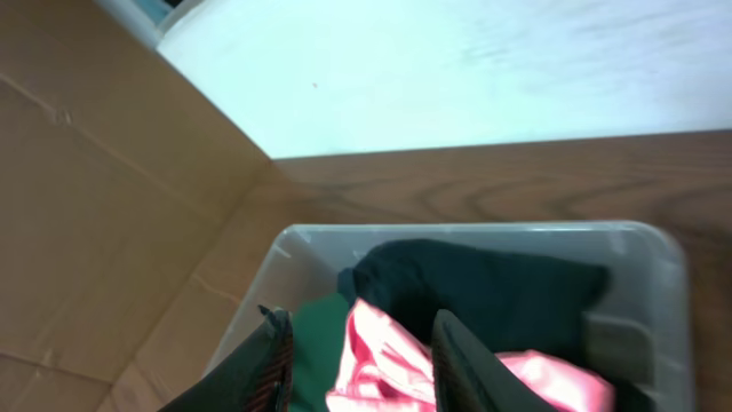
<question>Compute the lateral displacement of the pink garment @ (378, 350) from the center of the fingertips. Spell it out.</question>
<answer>right: ten millimetres</answer>
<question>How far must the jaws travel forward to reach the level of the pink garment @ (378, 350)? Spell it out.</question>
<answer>one hundred twenty-one millimetres</answer>
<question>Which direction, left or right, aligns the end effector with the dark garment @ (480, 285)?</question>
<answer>right</answer>
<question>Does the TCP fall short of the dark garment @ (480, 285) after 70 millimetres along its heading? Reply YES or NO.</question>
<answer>YES</answer>
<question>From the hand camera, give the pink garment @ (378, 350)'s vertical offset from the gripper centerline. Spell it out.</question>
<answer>down: one hundred twenty-nine millimetres</answer>
